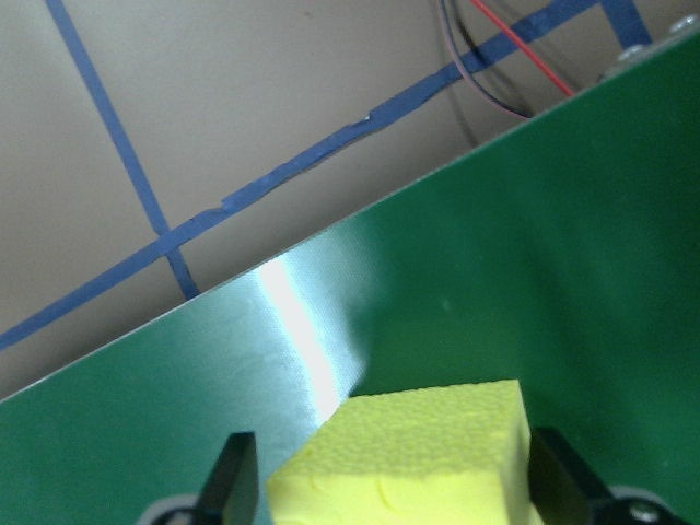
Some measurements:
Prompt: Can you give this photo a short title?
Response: Close-Up From the Gripper

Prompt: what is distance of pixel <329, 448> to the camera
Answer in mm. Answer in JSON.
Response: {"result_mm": 149}

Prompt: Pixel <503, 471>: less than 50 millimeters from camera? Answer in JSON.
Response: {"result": false}

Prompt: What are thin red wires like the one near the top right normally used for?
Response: They normally carry electrical power or signals.

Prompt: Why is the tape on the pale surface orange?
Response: It's blue, not orange.

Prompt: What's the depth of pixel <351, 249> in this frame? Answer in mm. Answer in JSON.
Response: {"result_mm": 171}

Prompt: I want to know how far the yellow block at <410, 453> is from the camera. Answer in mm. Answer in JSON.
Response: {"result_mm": 136}

